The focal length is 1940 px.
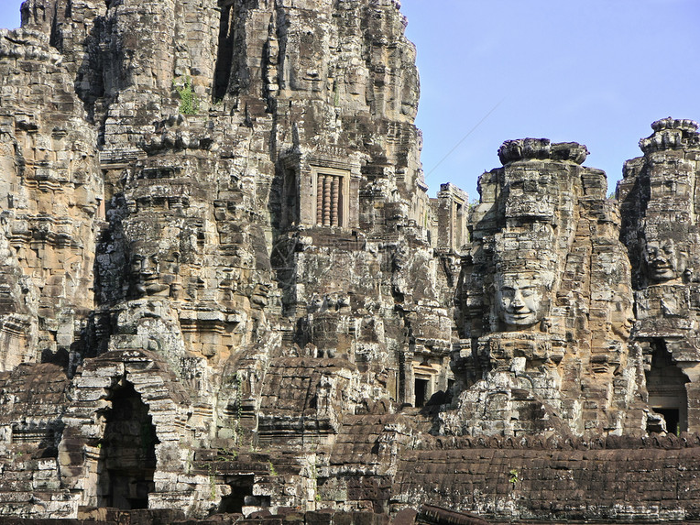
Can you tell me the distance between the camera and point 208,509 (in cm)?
4274

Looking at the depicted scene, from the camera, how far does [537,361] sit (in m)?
47.7

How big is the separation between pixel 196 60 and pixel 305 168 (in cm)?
689

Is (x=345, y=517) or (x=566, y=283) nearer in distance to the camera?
(x=345, y=517)

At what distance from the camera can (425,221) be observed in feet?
220

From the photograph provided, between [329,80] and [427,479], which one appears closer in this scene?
[427,479]

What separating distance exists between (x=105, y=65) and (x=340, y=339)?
14442 mm

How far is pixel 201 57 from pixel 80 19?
4.93m

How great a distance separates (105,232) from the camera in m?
49.7

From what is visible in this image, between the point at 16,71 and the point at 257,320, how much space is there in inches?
521

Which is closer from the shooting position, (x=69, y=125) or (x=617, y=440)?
(x=617, y=440)

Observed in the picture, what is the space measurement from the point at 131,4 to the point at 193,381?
2182cm

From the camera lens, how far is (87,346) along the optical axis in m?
47.3

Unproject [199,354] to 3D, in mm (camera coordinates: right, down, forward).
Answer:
(-3563, 2166, 45952)

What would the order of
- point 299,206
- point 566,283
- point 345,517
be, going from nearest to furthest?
point 345,517
point 566,283
point 299,206

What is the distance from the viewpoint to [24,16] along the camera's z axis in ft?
224

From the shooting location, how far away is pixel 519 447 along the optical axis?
4249cm

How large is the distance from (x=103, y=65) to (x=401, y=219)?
11434 mm

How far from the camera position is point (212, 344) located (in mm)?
45985

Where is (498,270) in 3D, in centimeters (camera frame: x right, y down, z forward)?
(368, 20, 4802)

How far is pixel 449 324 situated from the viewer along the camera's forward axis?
200 feet

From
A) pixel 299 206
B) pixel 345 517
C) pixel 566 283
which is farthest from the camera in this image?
pixel 299 206

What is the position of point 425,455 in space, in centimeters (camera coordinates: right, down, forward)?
(169, 433, 4354)
